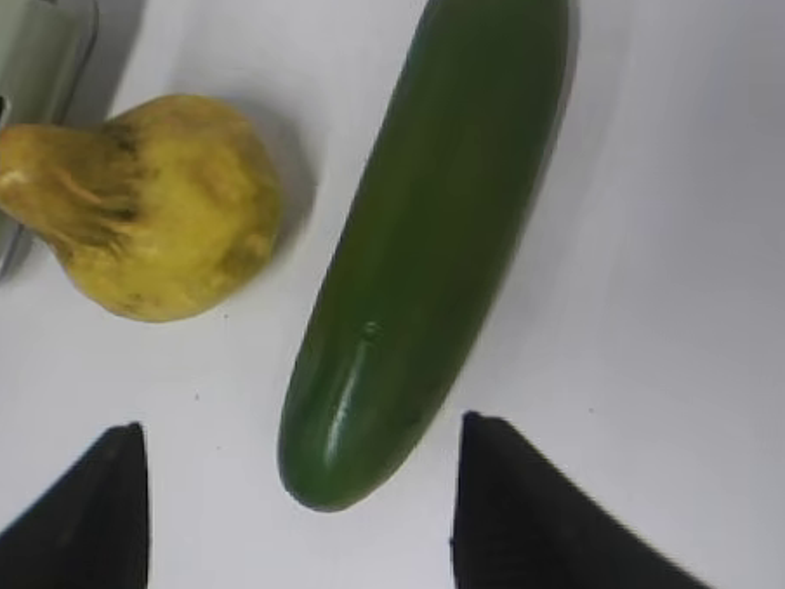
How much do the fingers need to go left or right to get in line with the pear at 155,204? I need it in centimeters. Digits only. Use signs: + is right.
-3.8
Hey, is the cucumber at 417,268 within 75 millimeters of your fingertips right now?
no
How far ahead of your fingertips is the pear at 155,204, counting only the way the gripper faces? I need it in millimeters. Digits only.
129
